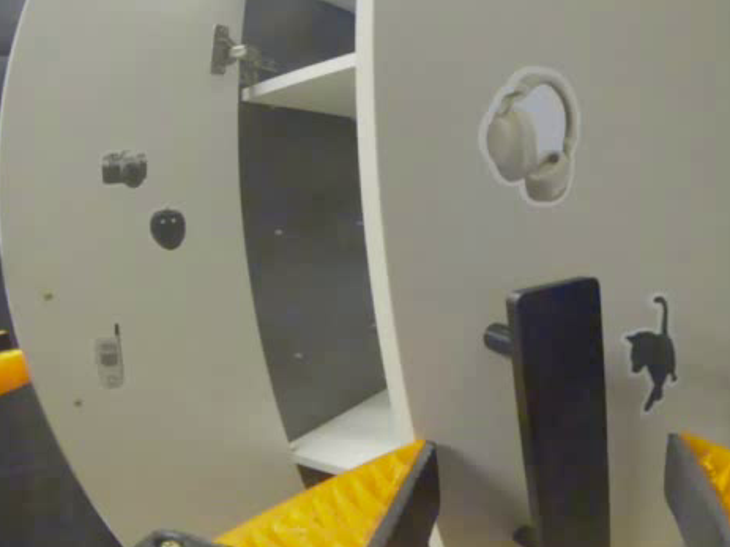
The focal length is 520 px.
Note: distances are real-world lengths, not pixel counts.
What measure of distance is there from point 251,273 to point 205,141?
0.159 metres

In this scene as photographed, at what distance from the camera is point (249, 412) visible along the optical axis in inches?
20.07

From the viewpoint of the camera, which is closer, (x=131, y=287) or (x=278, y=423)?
(x=131, y=287)

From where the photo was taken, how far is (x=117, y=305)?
15.59 inches

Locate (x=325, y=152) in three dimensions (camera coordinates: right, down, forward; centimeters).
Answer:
(-5.7, -17.3, 64.1)

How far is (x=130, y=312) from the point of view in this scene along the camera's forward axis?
0.406 m

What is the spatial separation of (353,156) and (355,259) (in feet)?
0.522

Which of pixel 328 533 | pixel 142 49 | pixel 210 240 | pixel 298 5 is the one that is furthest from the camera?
pixel 298 5

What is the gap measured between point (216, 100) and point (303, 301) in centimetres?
27.5

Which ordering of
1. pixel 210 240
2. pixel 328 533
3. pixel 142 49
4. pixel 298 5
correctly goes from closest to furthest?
pixel 328 533, pixel 142 49, pixel 210 240, pixel 298 5

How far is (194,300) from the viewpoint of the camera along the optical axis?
0.465 metres

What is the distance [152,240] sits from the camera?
42.7cm

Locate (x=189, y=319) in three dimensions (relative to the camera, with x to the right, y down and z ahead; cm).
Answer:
(-16.8, 4.9, 45.9)

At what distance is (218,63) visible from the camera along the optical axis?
47.4 centimetres

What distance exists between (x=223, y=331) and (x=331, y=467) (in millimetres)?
195

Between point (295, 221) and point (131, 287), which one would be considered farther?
point (295, 221)

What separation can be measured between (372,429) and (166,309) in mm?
294

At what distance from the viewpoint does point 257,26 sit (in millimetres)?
512

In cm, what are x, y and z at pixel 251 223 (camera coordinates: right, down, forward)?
(-12.4, -5.8, 53.5)

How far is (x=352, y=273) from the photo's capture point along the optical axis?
0.688 metres

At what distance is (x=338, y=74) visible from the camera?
460 mm

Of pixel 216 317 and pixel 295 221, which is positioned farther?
pixel 295 221

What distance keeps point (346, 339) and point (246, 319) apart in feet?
0.609
